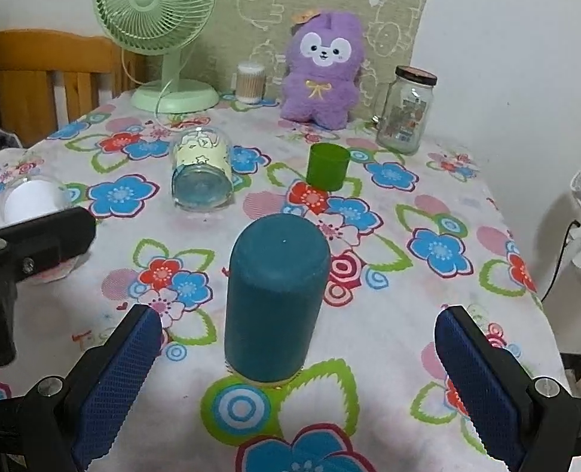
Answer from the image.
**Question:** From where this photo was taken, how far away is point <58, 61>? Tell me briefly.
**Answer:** Roughly 70.9 centimeters from the viewpoint.

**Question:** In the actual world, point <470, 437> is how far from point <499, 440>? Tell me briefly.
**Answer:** roughly 20.0 centimeters

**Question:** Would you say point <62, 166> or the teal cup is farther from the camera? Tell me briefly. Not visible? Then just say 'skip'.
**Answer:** Point <62, 166> is deeper.

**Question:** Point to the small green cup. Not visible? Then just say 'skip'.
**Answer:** <327, 166>

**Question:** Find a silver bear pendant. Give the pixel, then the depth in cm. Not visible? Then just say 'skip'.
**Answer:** skip

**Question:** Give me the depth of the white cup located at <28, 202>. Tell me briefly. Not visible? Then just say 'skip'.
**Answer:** It's about 25.8 centimeters away.

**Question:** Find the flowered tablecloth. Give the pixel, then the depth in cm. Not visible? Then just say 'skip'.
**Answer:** <300, 471>, 19.6 centimeters

